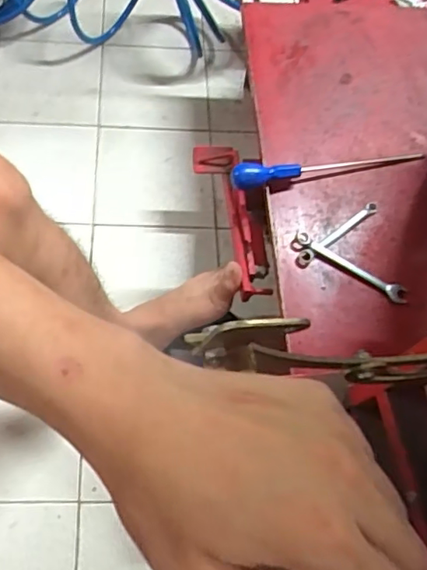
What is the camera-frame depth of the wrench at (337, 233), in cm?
70.2
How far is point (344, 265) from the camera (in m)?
0.683
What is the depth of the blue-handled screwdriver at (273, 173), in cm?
73.4
